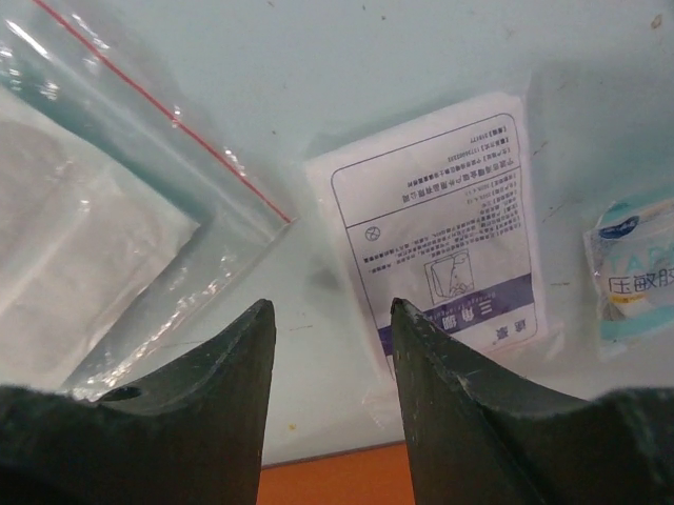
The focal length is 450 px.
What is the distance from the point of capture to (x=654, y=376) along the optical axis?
25.5 centimetres

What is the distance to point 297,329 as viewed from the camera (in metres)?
0.178

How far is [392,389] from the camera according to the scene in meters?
0.207

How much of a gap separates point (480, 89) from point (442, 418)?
0.113 m

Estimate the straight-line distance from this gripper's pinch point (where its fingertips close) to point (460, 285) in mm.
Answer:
46

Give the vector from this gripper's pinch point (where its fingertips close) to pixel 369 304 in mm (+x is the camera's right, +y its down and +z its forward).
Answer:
(13, 0, 5)

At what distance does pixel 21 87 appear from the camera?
0.389 feet

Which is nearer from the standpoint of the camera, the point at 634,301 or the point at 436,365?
the point at 436,365

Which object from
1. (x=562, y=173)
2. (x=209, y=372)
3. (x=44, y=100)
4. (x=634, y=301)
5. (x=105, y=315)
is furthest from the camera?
(x=634, y=301)

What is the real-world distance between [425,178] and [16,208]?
0.122 m

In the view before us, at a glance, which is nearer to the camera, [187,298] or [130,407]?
[130,407]

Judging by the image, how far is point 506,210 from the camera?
0.149 meters

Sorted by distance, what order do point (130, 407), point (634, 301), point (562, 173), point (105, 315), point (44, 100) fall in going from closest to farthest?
point (130, 407) < point (44, 100) < point (105, 315) < point (562, 173) < point (634, 301)

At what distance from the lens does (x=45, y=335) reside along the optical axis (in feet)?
0.500

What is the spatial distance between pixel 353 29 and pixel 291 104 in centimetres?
2.8

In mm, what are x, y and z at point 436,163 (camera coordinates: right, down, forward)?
(30, -27, 138)

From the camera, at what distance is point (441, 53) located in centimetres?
14.1

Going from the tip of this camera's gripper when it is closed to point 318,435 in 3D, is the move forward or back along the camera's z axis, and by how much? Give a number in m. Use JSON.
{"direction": "forward", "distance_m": 0.060}

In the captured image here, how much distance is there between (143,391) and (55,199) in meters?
0.088

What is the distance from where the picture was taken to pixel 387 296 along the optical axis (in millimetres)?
154

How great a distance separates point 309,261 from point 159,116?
6.9cm

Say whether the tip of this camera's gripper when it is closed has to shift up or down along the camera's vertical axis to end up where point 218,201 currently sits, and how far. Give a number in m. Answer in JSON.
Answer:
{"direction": "up", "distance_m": 0.034}

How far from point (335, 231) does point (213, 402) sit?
78 millimetres

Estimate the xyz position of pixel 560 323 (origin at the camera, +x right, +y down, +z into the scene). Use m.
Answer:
(0.106, 0.034, 0.214)

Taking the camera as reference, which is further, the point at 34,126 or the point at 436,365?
the point at 34,126

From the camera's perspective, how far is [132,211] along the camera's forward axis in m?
0.139

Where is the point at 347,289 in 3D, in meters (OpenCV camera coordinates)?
(0.004, 0.014, 0.175)
